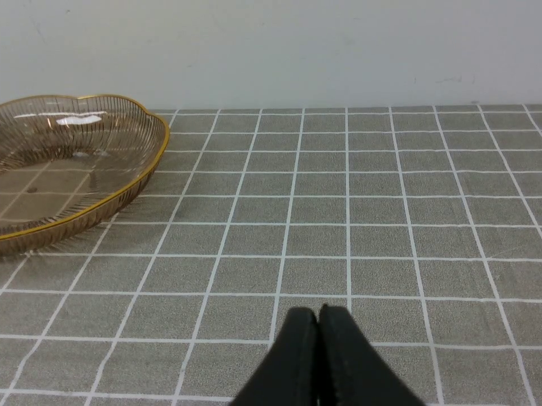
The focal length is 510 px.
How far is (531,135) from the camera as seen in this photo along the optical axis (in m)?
0.520

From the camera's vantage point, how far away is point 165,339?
13.20 inches

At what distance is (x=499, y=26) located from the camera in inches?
20.80

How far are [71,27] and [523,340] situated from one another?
0.537m

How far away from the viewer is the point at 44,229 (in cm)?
39.0

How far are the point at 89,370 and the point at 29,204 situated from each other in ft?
0.691

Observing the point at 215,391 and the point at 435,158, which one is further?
the point at 435,158

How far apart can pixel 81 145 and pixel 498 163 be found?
1.384ft

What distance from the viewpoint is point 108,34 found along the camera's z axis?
22.83 inches

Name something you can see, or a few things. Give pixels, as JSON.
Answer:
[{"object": "plate", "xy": [152, 149]}]

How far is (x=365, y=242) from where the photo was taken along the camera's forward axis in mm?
396

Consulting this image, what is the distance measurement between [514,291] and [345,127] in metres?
0.275

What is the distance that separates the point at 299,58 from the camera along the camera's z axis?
0.574 m

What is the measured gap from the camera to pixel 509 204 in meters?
0.424

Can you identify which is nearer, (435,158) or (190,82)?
(435,158)

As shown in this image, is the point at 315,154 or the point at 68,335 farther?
the point at 315,154

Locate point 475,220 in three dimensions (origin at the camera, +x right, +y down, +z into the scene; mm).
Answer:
(167, 14, 411)

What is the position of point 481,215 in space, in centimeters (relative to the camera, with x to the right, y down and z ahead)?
(17.4, 1.0, 41.5)
